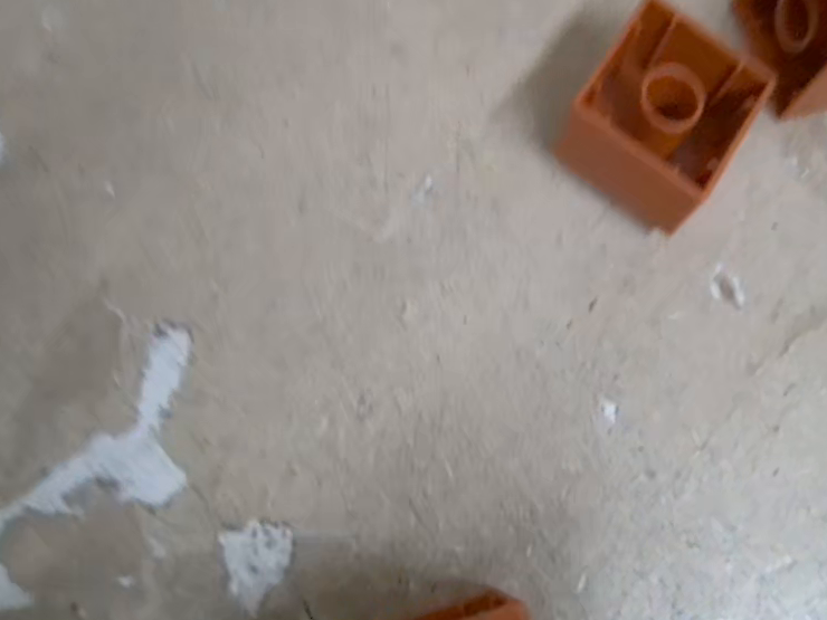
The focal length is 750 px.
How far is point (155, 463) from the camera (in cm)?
14.3
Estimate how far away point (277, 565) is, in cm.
14.2
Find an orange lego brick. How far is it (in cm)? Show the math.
Pixel: (666, 106)
Opposite edges: (594, 72), (727, 159)
Apparent span = sqrt((727 - 594)^2 + (159 - 72)^2) = 159 px
Physical span: about 3.3 cm
Distance = focal length * physical span / apparent span = 750 * 3.3 / 159 = 15.6 cm
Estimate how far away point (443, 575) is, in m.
0.14
